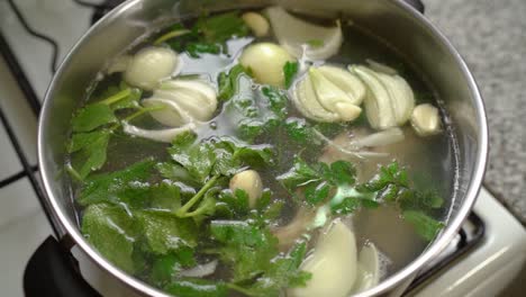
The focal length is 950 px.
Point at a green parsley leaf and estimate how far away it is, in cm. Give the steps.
Location: (115, 183)
Opposite edges: (78, 200), (153, 167)
Size in the image = sqrt((153 - 78)^2 + (200 - 167)^2) = 82 px
Physical size: about 4.5 cm
Depth = focal length * physical size / size in the image = 950 * 4.5 / 82 = 52.1 cm
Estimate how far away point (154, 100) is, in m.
0.560
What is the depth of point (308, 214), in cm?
51.5
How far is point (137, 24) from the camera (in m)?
0.591
